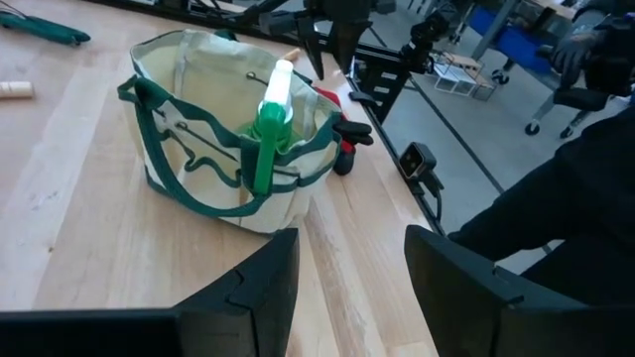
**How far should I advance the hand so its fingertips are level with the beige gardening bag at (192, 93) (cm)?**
Roughly 27 cm.

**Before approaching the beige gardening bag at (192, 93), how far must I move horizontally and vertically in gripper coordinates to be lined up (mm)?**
Left 153 mm; up 26 mm.

